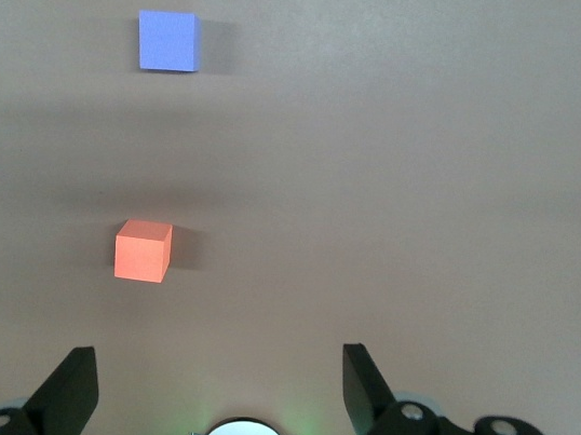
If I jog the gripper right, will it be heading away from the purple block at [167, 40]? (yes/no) Yes.
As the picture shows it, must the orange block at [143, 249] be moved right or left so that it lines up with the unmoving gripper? Right.
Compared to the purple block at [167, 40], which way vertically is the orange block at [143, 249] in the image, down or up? Down.
